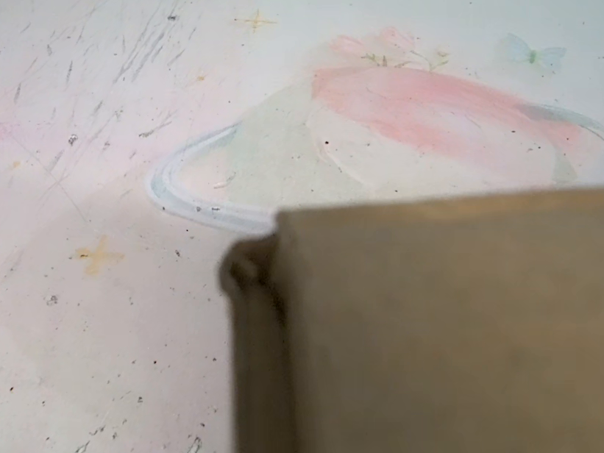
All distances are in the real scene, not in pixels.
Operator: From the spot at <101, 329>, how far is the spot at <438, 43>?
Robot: 30.2 cm
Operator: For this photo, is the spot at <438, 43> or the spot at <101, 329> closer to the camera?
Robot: the spot at <101, 329>
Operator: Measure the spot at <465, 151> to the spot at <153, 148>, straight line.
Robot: 18.5 cm
